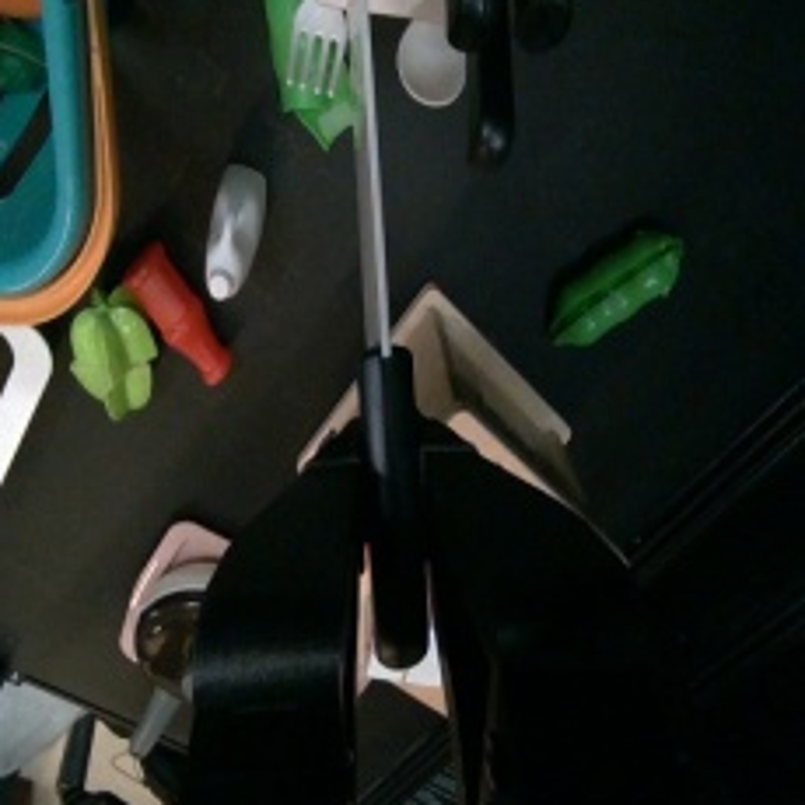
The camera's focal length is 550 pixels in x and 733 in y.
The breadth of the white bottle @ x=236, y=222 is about 1.0 inches.
